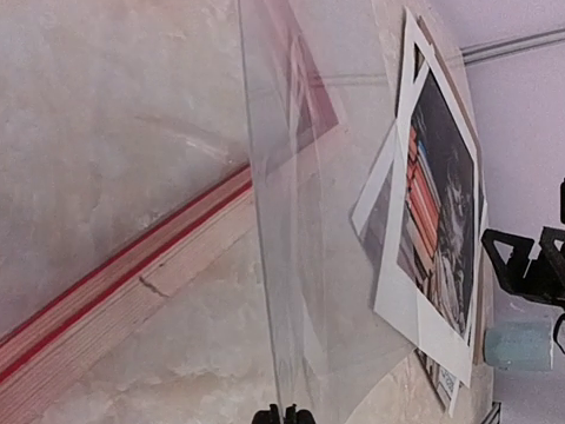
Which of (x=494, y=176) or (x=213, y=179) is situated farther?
(x=494, y=176)

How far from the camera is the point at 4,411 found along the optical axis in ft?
0.296

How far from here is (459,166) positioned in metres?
0.558

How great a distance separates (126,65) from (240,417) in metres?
0.169

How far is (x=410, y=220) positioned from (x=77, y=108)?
29.9cm

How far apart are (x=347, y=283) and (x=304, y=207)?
6.4 centimetres

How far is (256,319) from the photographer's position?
202 mm

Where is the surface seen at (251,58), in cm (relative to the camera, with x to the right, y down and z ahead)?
(-1.7, -8.7, 22.5)

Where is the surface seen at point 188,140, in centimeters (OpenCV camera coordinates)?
(-4.2, -3.2, 18.4)

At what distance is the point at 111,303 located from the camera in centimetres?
12.4

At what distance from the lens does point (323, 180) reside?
0.862ft

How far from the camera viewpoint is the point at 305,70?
270mm

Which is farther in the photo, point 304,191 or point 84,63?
point 304,191

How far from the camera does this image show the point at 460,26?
0.732 m

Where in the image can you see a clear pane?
[299,173]

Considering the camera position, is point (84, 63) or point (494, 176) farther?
point (494, 176)

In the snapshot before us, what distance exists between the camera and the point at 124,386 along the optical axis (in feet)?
0.460

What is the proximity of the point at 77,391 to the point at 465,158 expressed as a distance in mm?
605
